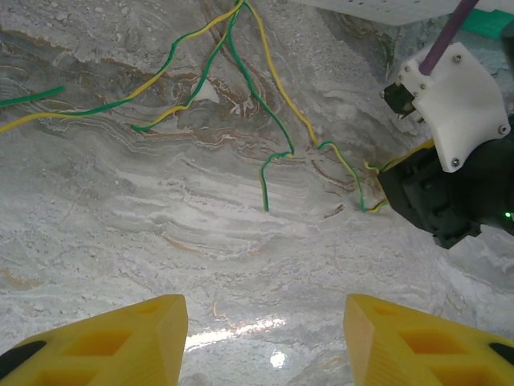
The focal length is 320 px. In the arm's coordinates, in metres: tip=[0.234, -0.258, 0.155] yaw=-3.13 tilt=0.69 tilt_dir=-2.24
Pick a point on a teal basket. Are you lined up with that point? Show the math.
Teal basket: pixel (487, 24)
Spot straight below the gripper: (173, 257)
Error right in the image ≈ 0.321 m
Error up in the image ≈ 0.234 m
Image right, in the arm's axes = (cos(yaw), sin(yaw)) = (cos(-3.13), sin(-3.13)) = (-1.000, -0.012)
Image up, in the arm's axes = (-sin(yaw), cos(yaw)) = (0.012, -1.000)
Move = error right × image right + error up × image up = 0.321 × (-1.000, -0.012) + 0.234 × (0.012, -1.000) = (-0.318, -0.238) m
Target = tip + move = (0.234, -0.258) + (-0.318, -0.238) = (-0.084, -0.496) m
Distance to move = √((-0.318)² + (-0.238)²) = 0.397 m
Lined up (within 0.02 m)? 0.397 ≥ 0.02, so no
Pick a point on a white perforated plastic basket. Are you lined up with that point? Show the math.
White perforated plastic basket: pixel (393, 12)
Spot straight below the gripper: (173, 257)
Error right in the image ≈ 0.171 m
Error up in the image ≈ 0.201 m
Image right, in the arm's axes = (cos(yaw), sin(yaw)) = (cos(-3.13), sin(-3.13)) = (-1.000, -0.012)
Image up, in the arm's axes = (-sin(yaw), cos(yaw)) = (0.012, -1.000)
Move = error right × image right + error up × image up = 0.171 × (-1.000, -0.012) + 0.201 × (0.012, -1.000) = (-0.169, -0.203) m
Target = tip + move = (0.234, -0.258) + (-0.169, -0.203) = (0.065, -0.461) m
Distance to move = √((-0.169)² + (-0.203)²) = 0.264 m
Lined up (within 0.02 m)? 0.264 ≥ 0.02, so no
